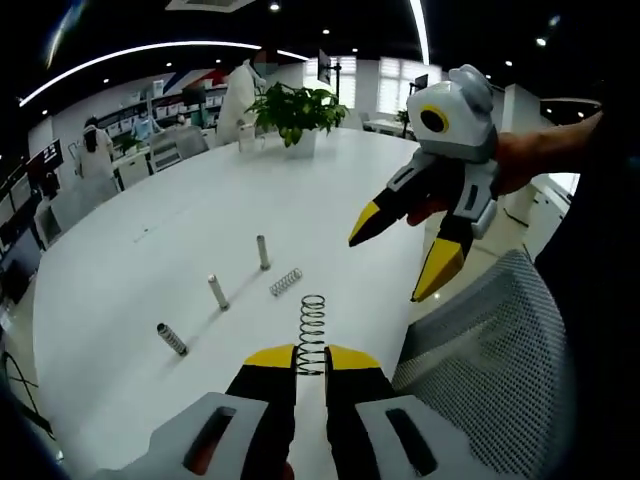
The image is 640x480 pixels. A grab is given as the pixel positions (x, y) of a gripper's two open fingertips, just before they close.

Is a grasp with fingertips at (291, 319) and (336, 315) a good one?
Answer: Yes

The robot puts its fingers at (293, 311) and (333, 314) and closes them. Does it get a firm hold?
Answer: Yes

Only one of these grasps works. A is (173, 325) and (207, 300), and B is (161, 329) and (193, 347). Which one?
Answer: B

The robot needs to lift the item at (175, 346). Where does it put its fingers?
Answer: [[157, 353], [192, 330]]

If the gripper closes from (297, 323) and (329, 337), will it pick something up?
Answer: No

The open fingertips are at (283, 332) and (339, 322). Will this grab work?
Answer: Yes

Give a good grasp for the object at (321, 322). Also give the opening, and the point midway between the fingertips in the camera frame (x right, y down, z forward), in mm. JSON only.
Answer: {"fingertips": [[292, 332], [332, 326]], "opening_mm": 49, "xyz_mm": [-3, 96, 243]}

